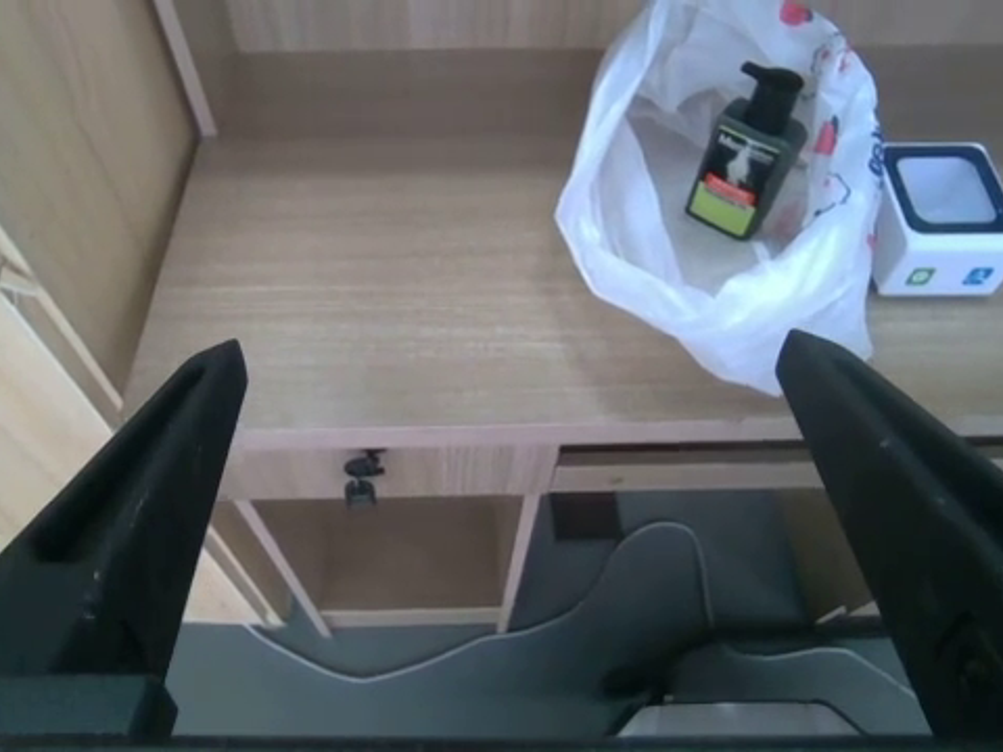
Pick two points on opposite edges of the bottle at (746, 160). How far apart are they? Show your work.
Real span ≈ 13.0 cm
Edges: (715, 226), (789, 71)
Span in the image = √((789 - 715)² + (226 - 71)²) = 172 px
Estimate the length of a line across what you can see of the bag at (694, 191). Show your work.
Real span ≈ 21.3 cm
Edges: (566, 184), (877, 203)
Span in the image = √((877 - 566)² + (203 - 184)²) = 312 px
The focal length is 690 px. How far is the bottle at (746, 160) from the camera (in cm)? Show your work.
Distance = focal length · real span / span in the image = 690 · 13.0 / 172 = 52.2 cm
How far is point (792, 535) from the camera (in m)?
1.162
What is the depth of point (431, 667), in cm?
106.4
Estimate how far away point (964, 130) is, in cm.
67.8
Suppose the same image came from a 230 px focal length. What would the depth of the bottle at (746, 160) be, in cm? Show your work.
Distance = focal length · real span / span in the image = 230 · 13.0 / 172 = 17.4 cm
